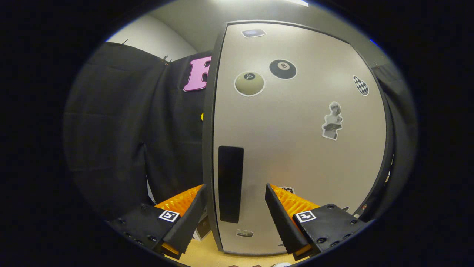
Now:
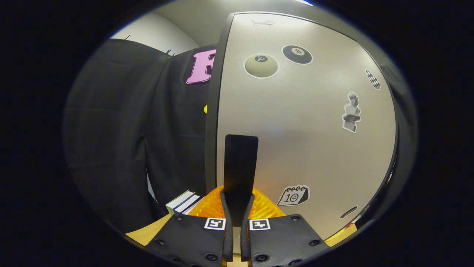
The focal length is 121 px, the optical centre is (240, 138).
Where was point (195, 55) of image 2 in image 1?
[192, 62]
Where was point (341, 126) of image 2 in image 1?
[322, 135]
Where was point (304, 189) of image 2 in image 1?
[289, 190]
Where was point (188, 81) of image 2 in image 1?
[185, 89]
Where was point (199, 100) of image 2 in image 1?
[196, 107]
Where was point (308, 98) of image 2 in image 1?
[291, 110]
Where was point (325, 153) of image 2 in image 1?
[308, 159]
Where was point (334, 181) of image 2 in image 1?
[319, 183]
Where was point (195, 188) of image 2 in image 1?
hidden
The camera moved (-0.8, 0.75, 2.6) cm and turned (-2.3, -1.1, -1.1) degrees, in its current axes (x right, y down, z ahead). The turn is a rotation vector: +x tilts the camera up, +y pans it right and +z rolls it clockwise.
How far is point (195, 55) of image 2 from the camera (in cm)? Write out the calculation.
In image 1: (192, 62)
Lens distortion: too large to triangulate
Estimated depth: about 64.4 cm
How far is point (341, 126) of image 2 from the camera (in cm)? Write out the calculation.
In image 1: (322, 135)
Lens distortion: too large to triangulate
Estimated depth: about 11.5 cm
